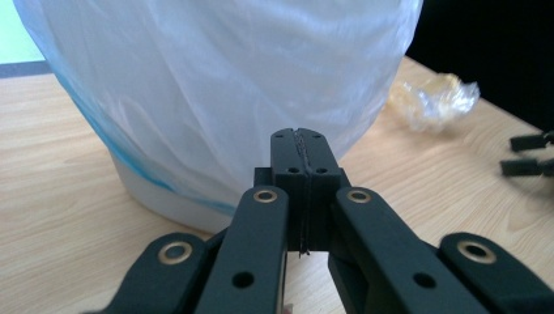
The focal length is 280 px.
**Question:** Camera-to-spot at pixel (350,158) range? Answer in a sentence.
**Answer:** The depth of the spot at pixel (350,158) is 373 mm.

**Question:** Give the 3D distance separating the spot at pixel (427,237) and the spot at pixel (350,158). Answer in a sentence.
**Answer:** The distance from the spot at pixel (427,237) to the spot at pixel (350,158) is 128 mm.

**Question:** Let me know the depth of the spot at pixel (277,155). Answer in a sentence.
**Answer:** As far as I can tell, the spot at pixel (277,155) is 98 mm from the camera.

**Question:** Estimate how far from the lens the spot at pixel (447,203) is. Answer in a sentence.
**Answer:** The depth of the spot at pixel (447,203) is 340 mm.

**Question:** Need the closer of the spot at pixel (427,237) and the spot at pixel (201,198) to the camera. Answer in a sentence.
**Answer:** Of the spot at pixel (427,237) and the spot at pixel (201,198), nearest the camera position is the spot at pixel (201,198).

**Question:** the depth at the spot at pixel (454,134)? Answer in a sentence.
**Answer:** The depth of the spot at pixel (454,134) is 454 mm.

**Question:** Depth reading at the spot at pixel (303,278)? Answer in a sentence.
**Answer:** The camera depth at the spot at pixel (303,278) is 249 mm.

